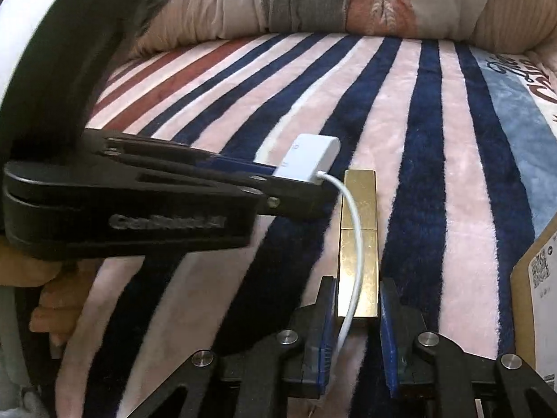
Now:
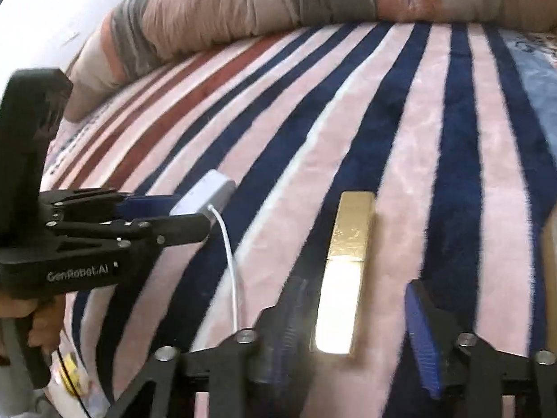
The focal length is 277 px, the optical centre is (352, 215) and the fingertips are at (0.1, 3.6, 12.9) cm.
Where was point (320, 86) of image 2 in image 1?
[276, 97]
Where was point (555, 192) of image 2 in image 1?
[528, 226]
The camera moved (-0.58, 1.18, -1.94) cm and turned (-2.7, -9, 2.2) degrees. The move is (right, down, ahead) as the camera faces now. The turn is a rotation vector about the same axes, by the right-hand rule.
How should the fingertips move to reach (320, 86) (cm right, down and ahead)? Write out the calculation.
Match in image 1: (276, 97)
Lens distortion: too large to triangulate
Depth ≈ 27.5 cm
Right of the camera ≈ -3.5 cm
Down from the camera ≈ -14.0 cm
From the fingertips = (right, down, depth) - fingertips = (-3.5, -14.0, 27.5) - (0.1, 3.6, 12.9) = (-3.6, -17.6, 14.6) cm
Would the fingertips close on that exact spot? no
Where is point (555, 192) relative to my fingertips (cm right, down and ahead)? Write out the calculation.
Match in image 1: (528, 226)
Lens distortion: too large to triangulate
Depth ≈ 15.1 cm
Right of the camera ≈ 13.9 cm
Down from the camera ≈ -1.6 cm
From the fingertips = (right, down, depth) - fingertips = (13.9, -1.6, 15.1) - (0.1, 3.6, 12.9) = (13.8, -5.2, 2.2) cm
Would the fingertips close on that exact spot? no
